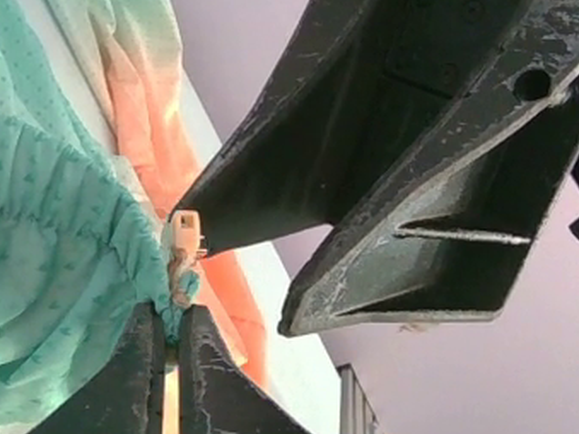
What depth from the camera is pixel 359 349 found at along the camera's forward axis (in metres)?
0.886

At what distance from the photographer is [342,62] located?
0.202 metres

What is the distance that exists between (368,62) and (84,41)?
1.092 feet

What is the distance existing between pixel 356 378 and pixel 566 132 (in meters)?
0.735

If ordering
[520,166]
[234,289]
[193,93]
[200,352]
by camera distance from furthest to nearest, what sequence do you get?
[193,93]
[234,289]
[520,166]
[200,352]

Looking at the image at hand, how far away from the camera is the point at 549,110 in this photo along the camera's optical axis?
196 mm

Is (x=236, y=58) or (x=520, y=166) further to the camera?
(x=236, y=58)

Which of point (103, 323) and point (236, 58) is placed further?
point (236, 58)

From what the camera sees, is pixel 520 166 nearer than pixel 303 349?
Yes

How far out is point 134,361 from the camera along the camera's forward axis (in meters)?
0.105

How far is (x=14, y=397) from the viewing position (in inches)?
6.84

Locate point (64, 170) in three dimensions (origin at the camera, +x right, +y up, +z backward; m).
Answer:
(-0.052, 0.011, -0.164)

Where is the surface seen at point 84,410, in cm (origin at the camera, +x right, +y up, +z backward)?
(-2.5, -2.4, -8.7)

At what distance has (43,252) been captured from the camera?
0.165 meters

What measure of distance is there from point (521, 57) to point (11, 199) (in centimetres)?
12.5

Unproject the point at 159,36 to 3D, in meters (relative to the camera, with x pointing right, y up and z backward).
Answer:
(-0.102, 0.139, -0.562)

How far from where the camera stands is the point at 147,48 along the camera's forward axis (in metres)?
0.554

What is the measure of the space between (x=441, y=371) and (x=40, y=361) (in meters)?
0.770

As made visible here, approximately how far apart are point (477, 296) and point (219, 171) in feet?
0.260

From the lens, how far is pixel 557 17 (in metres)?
0.184

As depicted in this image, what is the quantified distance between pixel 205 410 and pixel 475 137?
110 millimetres

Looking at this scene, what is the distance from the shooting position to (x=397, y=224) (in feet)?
0.565

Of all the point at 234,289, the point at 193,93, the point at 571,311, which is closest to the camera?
the point at 234,289
